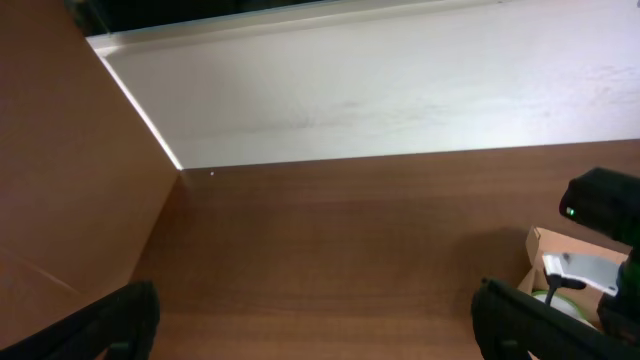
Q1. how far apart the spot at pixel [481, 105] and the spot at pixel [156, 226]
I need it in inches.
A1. 33.5 inches or so.

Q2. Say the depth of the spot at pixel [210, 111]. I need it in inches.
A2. 31.8 inches or so.

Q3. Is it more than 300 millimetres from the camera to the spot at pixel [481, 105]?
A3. Yes.

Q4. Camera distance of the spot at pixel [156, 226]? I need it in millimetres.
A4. Looks like 830 millimetres.

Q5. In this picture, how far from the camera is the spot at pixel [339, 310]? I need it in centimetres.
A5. 61.5 centimetres.

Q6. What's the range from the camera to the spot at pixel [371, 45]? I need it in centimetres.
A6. Close to 66.0 centimetres.

